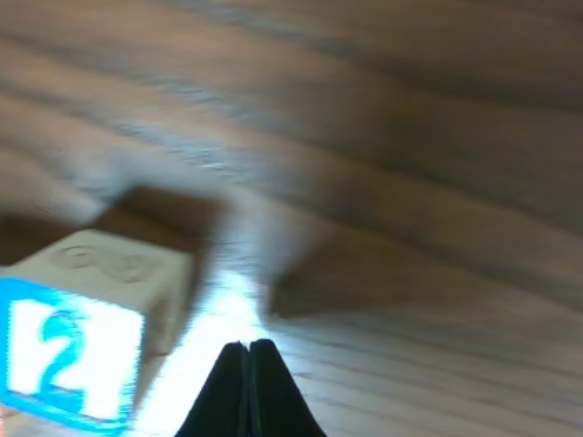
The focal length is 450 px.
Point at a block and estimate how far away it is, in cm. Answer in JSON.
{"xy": [86, 301], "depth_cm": 8.1}
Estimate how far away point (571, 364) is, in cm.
9.6
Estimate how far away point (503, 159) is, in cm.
8.9
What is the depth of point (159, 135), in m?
0.10
